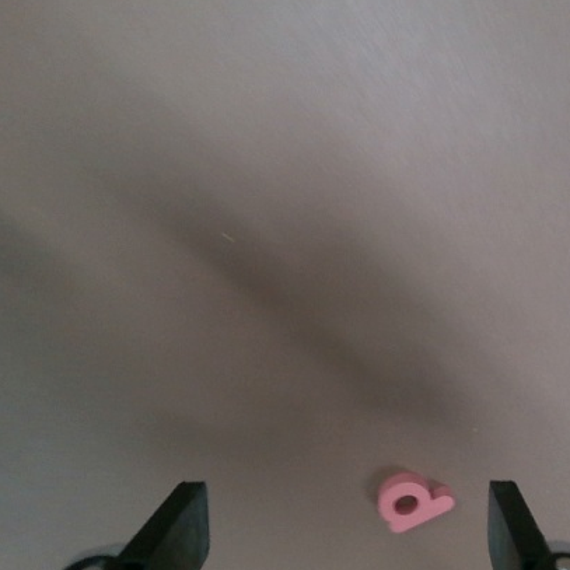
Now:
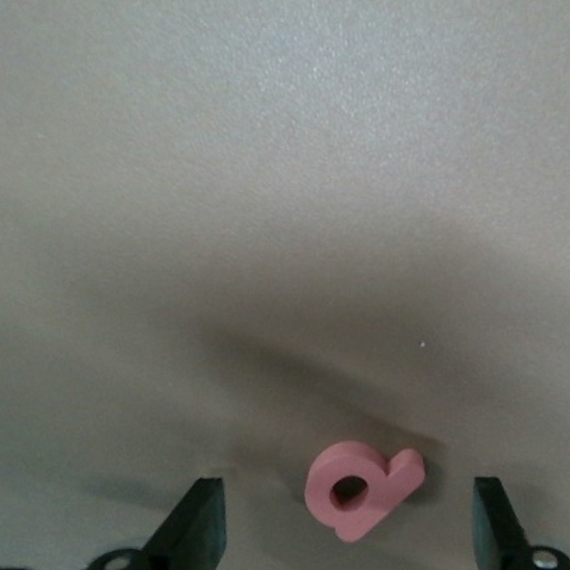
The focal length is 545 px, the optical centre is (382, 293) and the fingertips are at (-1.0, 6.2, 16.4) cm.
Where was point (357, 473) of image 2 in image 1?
[413, 494]
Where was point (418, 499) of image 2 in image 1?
[449, 513]
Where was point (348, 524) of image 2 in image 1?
[400, 521]
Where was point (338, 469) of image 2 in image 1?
[401, 490]
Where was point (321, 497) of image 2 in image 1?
[386, 503]
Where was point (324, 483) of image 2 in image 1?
[390, 496]
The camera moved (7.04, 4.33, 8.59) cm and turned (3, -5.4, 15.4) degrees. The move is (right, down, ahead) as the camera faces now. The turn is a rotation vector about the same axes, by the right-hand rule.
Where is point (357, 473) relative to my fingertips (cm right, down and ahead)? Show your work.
In image 1: (413, 494)
Lens distortion: small
Corrected for the turn = (413, 494) rotated by (-3, 5.4, -15.4) degrees = (524, 507)
Parallax in x = 524 - 357 = 167 px
Pixels from centre = 524 - 382 = 142 px
Depth = (focal length * move right - pixels from centre * move ahead) / parallax = (545 * 7.04 - 142 * 8.59) / 167 = (3836.8 - 1219.78) / 167 = 2617.02 / 167 = 15.7 cm
Right of the camera = (x - centre x) * depth / focal length = (357 - 382) * 15.7 / 545 = -0.7 cm
Down from the camera = (y - centre y) * depth / focal length = (473 - 293) * 15.7 / 545 = 5.2 cm
From the fingertips = (right, down, depth) - fingertips = (-0.7, 5.2, 15.7) - (-1.0, 6.2, 16.4) = (0.3, -1.0, -0.7) cm
Would closing now pinch that exact spot? maybe
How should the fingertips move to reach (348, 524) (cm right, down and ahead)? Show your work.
In image 1: (400, 521)
Lens distortion: small
Corrected for the turn = (400, 521) rotated by (-3, 5.4, -15.4) degrees = (518, 538)
Parallax in x = 518 - 348 = 170 px
Pixels from centre = 518 - 382 = 136 px
Depth = (focal length * move right - pixels from centre * move ahead) / parallax = (545 * 7.04 - 136 * 8.59) / 170 = (3836.8 - 1168.24) / 170 = 2668.56 / 170 = 15.7 cm
Right of the camera = (x - centre x) * depth / focal length = (348 - 382) * 15.7 / 545 = -1.0 cm
Down from the camera = (y - centre y) * depth / focal length = (524 - 293) * 15.7 / 545 = 6.7 cm
From the fingertips = (right, down, depth) - fingertips = (-1.0, 6.7, 15.7) - (-1.0, 6.2, 16.4) = (0.0, 0.5, -0.7) cm
Would closing now pinch that exact spot? yes
